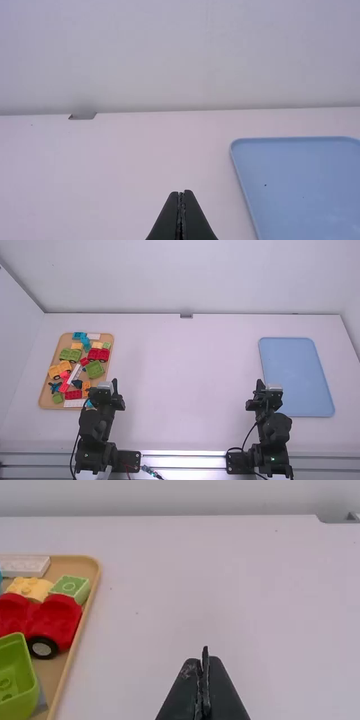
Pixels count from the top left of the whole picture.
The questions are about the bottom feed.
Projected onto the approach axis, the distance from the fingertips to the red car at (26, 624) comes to 192 mm.
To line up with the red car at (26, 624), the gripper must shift left.
